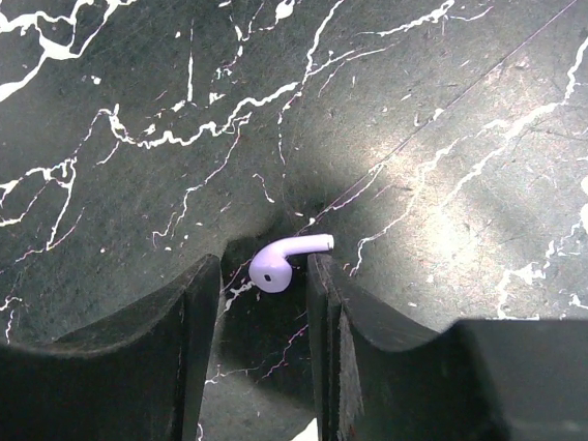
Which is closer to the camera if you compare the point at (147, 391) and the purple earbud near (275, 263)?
point at (147, 391)
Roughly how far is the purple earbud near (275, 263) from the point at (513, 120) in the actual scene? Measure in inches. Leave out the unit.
3.9
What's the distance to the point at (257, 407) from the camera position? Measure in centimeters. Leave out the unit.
16.1
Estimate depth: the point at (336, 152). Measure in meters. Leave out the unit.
0.152
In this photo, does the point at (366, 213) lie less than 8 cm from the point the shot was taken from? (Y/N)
N.
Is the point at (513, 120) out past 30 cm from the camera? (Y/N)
N.
